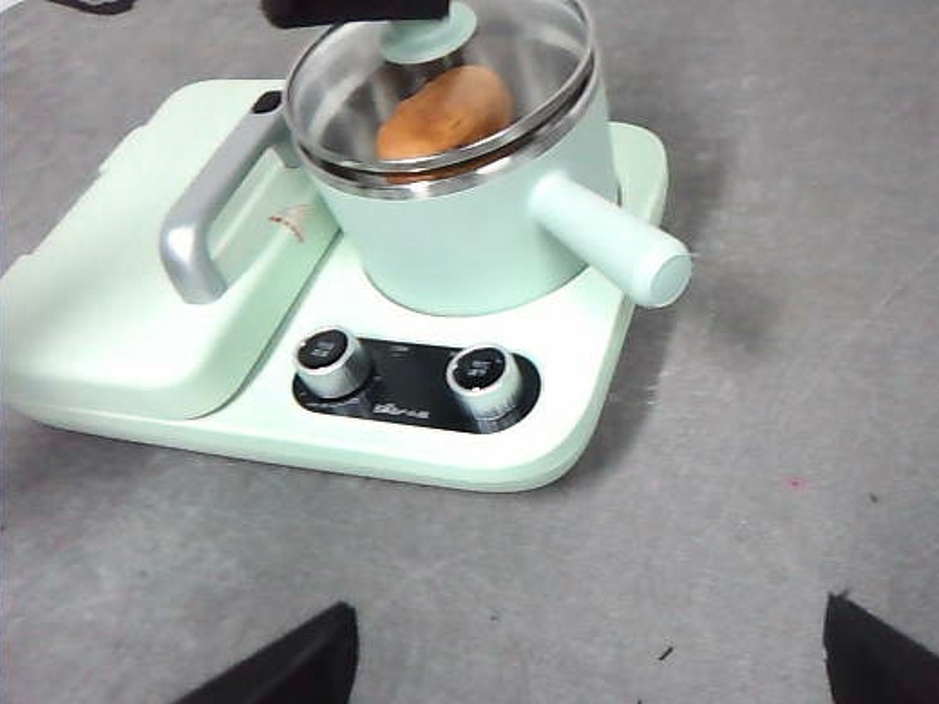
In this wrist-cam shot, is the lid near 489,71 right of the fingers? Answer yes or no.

no

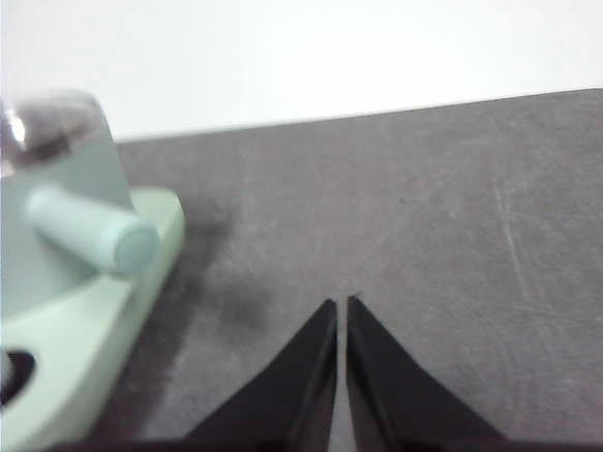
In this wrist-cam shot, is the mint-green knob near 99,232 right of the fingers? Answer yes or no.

no

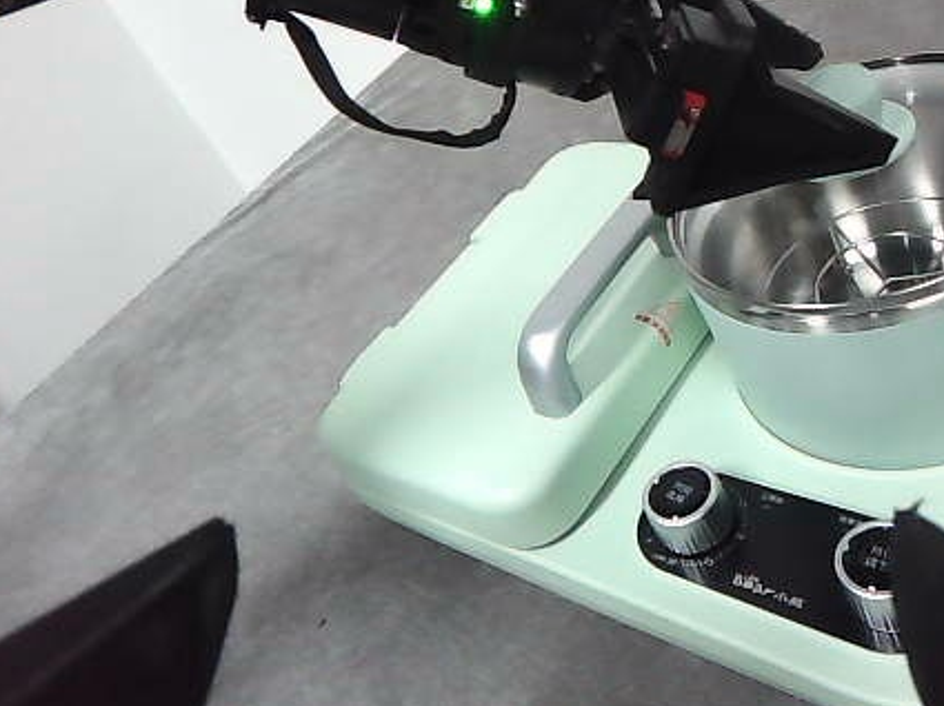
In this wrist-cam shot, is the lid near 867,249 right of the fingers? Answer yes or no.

yes

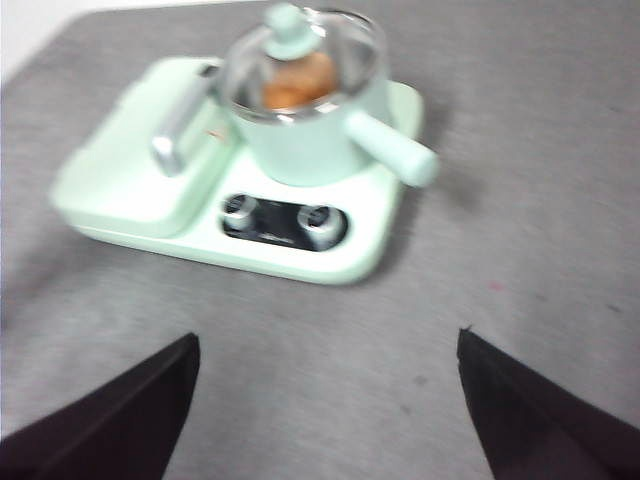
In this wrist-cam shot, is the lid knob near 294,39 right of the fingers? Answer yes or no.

no

